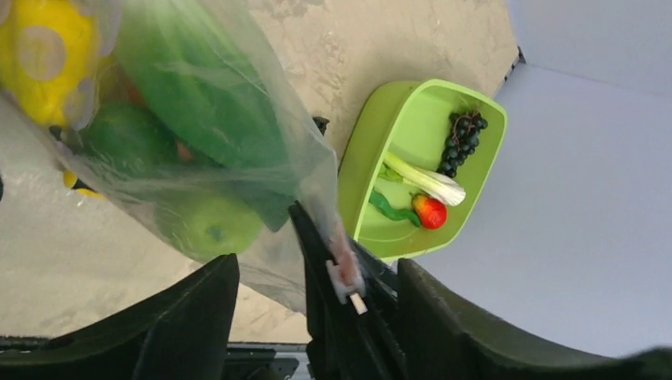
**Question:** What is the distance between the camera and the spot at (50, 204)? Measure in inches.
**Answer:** 13 in

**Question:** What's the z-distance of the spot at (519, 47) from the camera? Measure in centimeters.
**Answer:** 84 cm

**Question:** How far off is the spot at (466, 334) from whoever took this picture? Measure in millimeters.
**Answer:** 77 mm

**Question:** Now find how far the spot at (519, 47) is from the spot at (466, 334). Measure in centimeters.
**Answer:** 90 cm

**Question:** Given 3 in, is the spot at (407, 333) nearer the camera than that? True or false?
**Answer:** false

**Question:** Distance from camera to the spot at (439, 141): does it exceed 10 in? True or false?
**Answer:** true

